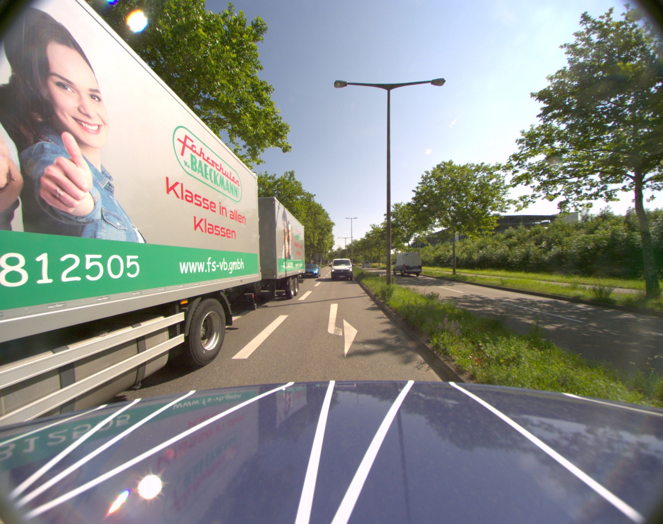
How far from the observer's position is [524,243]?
3314 centimetres

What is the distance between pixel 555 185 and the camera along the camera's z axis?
37.1 feet

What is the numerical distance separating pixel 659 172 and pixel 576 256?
635 inches

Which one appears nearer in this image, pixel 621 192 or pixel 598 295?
pixel 598 295

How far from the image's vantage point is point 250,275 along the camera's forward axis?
5290 mm

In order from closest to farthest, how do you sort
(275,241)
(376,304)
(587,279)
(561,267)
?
(275,241), (376,304), (587,279), (561,267)

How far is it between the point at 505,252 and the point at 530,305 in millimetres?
27350

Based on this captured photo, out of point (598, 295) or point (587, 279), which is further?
point (587, 279)

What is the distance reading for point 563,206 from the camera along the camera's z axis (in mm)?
11834

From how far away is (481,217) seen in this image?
20449 millimetres

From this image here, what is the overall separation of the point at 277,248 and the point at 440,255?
53.2 meters

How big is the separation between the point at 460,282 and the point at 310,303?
539 inches

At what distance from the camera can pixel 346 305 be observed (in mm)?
9006

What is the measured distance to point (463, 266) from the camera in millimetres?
41122

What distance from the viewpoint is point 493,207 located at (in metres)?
21.9

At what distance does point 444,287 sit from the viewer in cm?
1524

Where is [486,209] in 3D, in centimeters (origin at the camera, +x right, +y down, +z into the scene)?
(1506, -533, 2276)

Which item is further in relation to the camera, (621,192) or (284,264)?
(621,192)

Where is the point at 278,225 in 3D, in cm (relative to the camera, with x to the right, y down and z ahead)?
(-182, -129, 776)

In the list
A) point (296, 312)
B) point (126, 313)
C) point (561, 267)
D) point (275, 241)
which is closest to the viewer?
point (126, 313)

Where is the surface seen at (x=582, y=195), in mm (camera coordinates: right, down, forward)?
(11794, -3239, 11000)

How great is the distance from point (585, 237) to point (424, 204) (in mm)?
13931

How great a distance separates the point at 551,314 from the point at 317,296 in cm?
889
